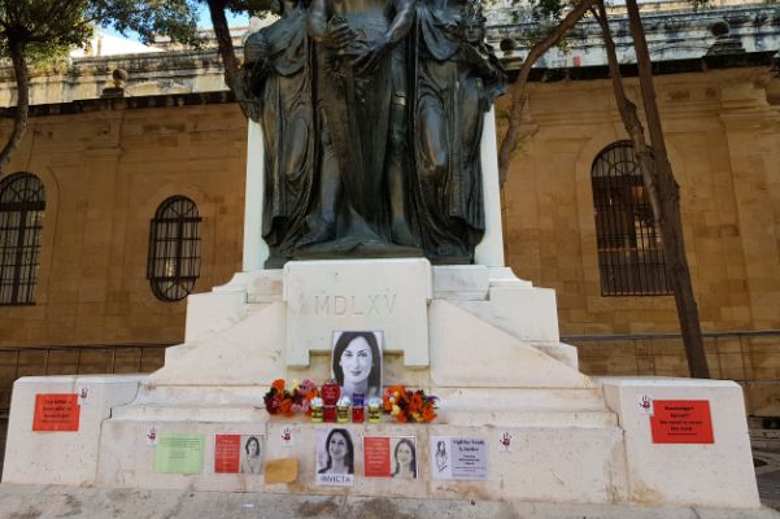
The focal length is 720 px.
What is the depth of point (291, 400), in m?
3.650
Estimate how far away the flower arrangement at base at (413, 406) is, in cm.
349.0
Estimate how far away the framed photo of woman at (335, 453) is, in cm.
341.4
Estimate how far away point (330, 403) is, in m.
3.598
